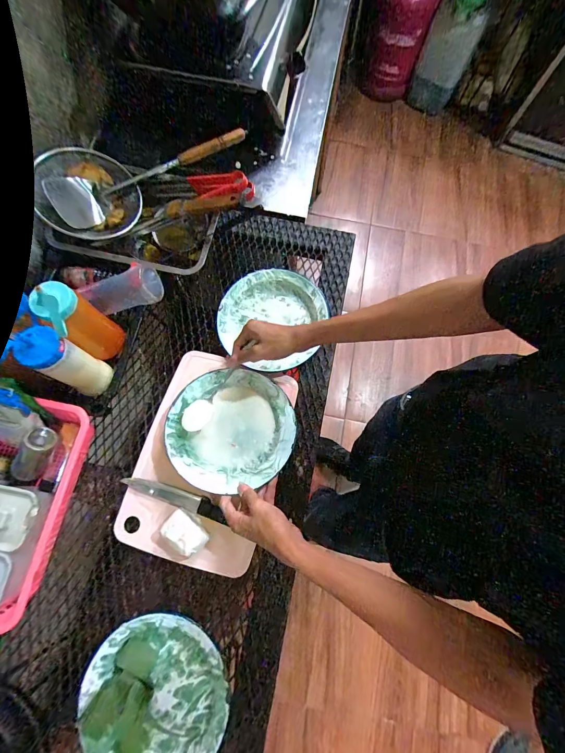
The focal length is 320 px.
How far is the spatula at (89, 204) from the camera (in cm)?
63.8
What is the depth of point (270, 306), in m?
0.616
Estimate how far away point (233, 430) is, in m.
0.519
